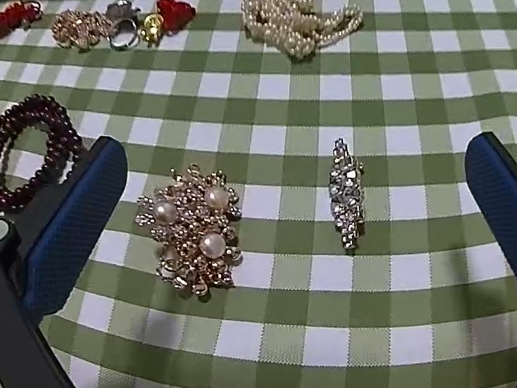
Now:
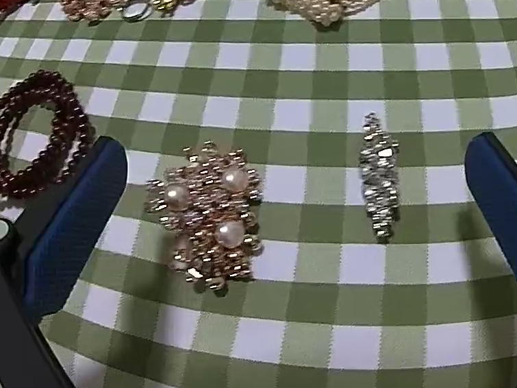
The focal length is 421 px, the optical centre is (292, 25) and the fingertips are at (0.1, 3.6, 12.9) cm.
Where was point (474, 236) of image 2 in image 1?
[436, 248]
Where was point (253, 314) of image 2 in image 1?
[234, 317]
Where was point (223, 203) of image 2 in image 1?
[206, 218]
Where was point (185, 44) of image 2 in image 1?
[170, 73]
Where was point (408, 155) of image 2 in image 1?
[372, 177]
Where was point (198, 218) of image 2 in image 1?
[184, 231]
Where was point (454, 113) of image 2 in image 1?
[416, 138]
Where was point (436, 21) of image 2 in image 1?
[402, 54]
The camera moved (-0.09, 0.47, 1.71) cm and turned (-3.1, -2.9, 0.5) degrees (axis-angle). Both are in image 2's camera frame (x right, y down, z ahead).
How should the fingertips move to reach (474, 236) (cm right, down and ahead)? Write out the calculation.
Same point in image 1: (436, 248)
Lens distortion: too large to triangulate
Estimated depth ≈ 11.8 cm
Right of the camera ≈ 6.1 cm
Down from the camera ≈ 7.0 cm
From the fingertips = (right, down, depth) - fingertips = (6.1, 7.0, 11.8) - (0.1, 3.6, 12.9) = (6.0, 3.4, -1.1) cm
Would the fingertips close on that exact spot? no
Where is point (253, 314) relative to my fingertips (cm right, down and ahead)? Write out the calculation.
Same point in image 1: (234, 317)
Lens distortion: too large to triangulate
Estimated depth ≈ 10.9 cm
Right of the camera ≈ -1.2 cm
Down from the camera ≈ 9.1 cm
From the fingertips = (right, down, depth) - fingertips = (-1.2, 9.1, 10.9) - (0.1, 3.6, 12.9) = (-1.3, 5.5, -2.0) cm
Would the fingertips close on that exact spot? no
